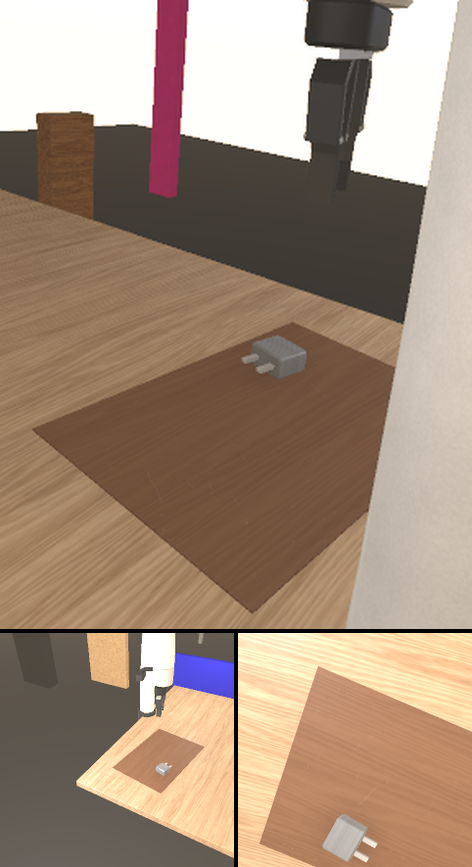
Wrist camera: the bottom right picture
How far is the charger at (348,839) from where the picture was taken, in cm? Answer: 33.0
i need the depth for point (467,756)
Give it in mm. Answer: 316
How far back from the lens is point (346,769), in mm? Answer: 354
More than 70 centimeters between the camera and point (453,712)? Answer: no
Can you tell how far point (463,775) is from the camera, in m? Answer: 0.317
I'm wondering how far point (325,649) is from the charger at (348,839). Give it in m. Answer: 0.223
